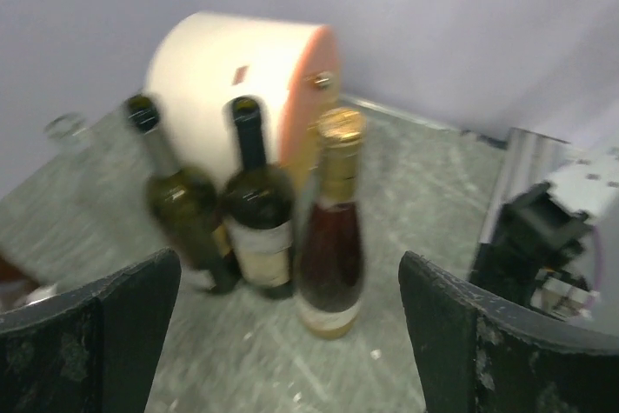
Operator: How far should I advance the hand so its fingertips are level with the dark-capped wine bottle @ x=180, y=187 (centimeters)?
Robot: 15.4
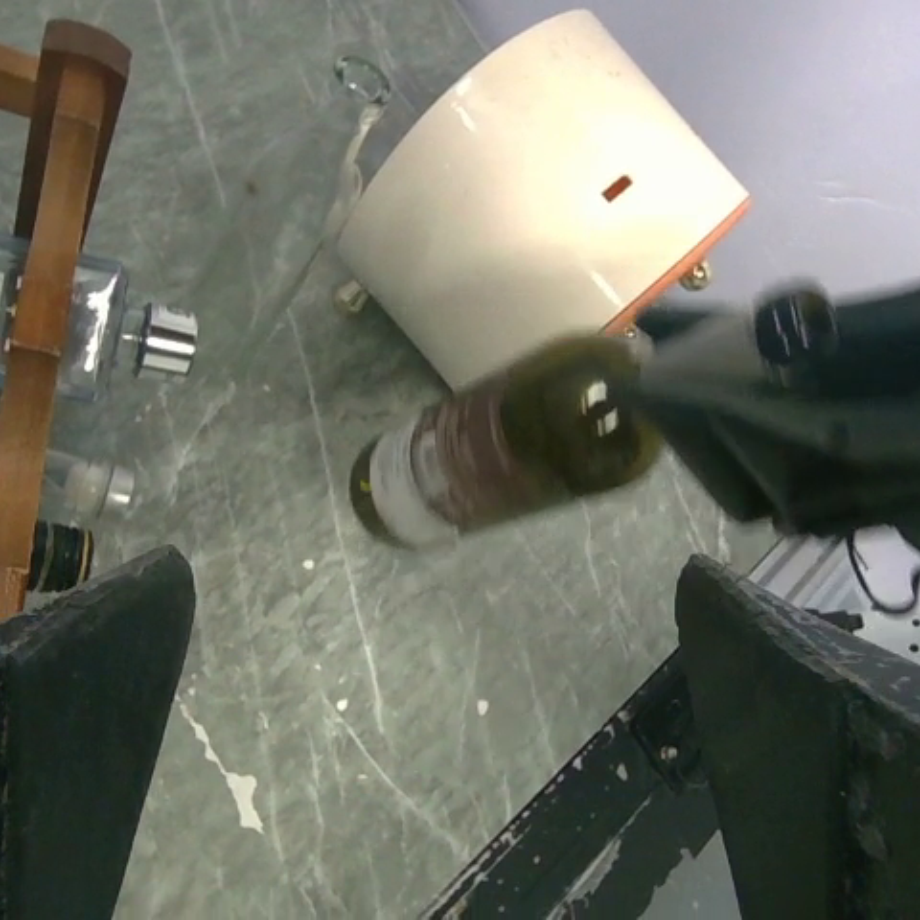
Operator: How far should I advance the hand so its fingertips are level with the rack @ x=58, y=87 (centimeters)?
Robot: 21.2
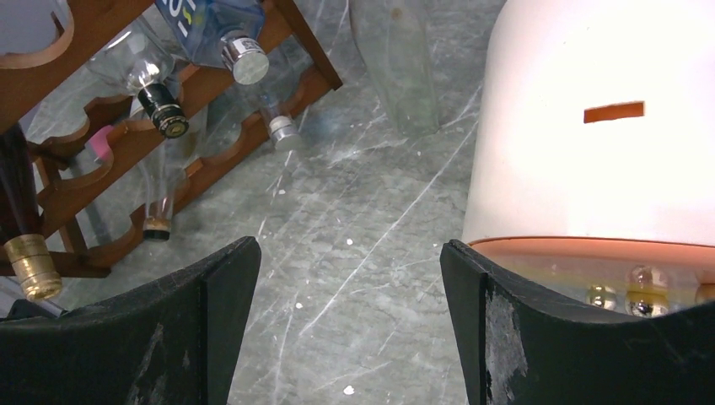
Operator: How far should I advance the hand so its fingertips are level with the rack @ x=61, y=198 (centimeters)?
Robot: 15.7
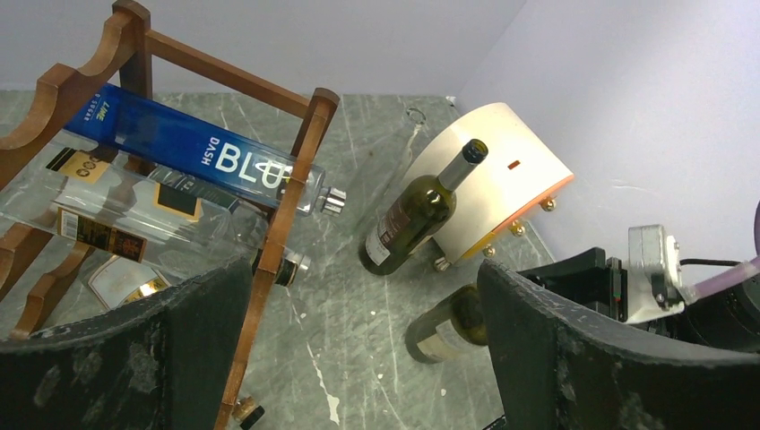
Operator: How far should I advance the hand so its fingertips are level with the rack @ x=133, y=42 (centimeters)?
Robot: 29.5
